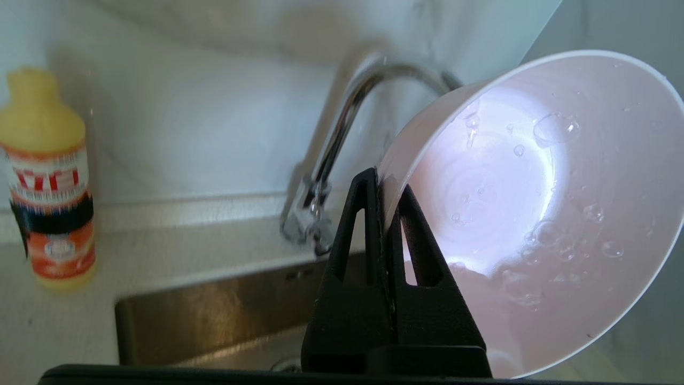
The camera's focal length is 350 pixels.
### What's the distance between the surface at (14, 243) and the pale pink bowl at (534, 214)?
~20.3 inches

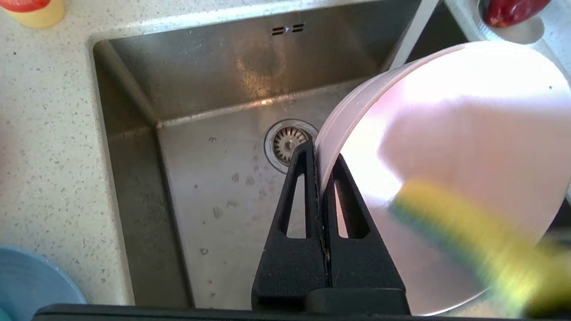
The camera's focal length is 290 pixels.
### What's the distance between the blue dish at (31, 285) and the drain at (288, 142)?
~15.6 inches

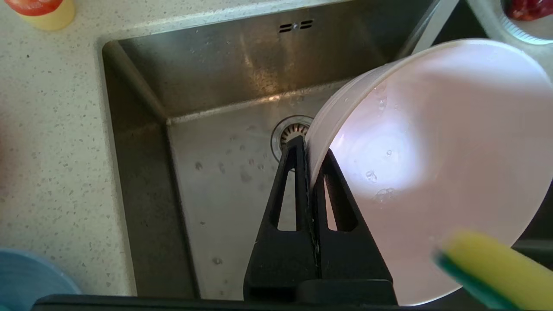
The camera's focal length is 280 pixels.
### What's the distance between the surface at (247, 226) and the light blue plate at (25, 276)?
~11.2 inches

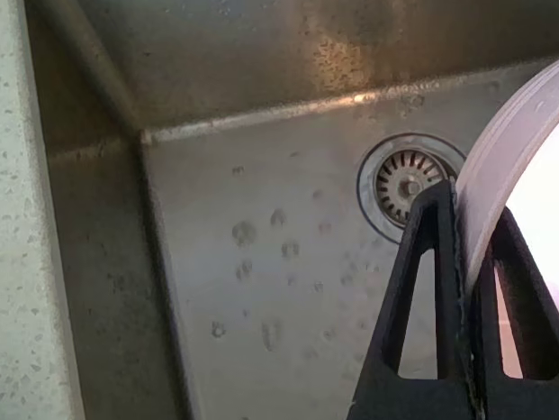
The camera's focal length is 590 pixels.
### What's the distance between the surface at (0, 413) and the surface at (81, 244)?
~4.0 inches

